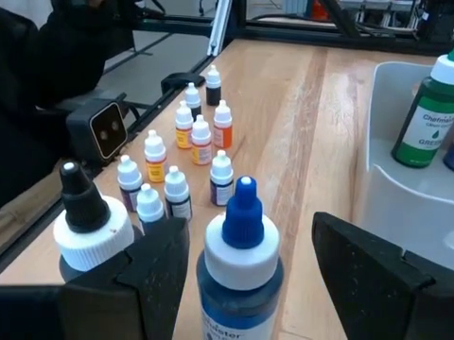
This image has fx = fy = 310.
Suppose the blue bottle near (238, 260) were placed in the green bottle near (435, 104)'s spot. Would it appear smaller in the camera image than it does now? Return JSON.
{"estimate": "yes"}
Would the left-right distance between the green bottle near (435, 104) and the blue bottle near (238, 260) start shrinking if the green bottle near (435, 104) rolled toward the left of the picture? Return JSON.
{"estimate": "yes"}
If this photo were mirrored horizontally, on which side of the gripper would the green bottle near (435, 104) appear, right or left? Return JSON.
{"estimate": "left"}
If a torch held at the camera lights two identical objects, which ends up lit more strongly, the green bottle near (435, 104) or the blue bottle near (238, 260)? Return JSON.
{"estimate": "the blue bottle"}
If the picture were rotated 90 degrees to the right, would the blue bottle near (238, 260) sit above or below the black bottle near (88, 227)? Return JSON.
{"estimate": "below"}
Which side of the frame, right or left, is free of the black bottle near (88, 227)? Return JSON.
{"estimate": "right"}
